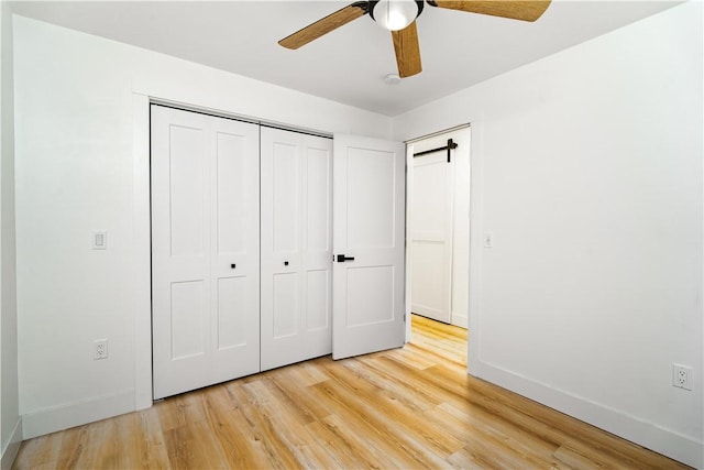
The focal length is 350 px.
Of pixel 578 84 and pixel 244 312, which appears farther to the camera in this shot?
pixel 244 312

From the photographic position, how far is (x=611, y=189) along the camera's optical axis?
2.06 meters

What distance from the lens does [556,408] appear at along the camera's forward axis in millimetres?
2299

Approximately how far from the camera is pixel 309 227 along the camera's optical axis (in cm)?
311

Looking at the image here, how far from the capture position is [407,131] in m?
3.45

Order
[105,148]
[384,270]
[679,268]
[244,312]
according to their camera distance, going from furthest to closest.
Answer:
[384,270] > [244,312] > [105,148] > [679,268]

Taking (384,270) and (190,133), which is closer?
(190,133)

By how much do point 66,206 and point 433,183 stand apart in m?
3.75

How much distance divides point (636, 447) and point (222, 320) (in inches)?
107

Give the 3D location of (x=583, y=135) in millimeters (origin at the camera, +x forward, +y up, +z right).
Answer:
(2180, 624, 1459)

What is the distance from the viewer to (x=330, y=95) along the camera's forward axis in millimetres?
3025

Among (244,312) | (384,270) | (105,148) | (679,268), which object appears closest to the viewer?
(679,268)

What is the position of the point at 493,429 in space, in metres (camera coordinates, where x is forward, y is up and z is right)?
(2.06, -1.16, 0.84)

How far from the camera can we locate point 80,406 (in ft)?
6.87

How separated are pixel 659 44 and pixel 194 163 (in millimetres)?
2923

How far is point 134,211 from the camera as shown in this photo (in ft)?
7.33

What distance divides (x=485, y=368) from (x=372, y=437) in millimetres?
1214

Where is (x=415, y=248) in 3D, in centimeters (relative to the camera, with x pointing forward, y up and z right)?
(481, -18, 88)

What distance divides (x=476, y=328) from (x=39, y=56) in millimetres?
3417

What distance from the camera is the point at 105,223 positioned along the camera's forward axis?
7.06 feet

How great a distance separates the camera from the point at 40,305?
78.4 inches

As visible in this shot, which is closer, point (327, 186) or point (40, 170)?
point (40, 170)

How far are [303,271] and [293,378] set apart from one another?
2.88 ft
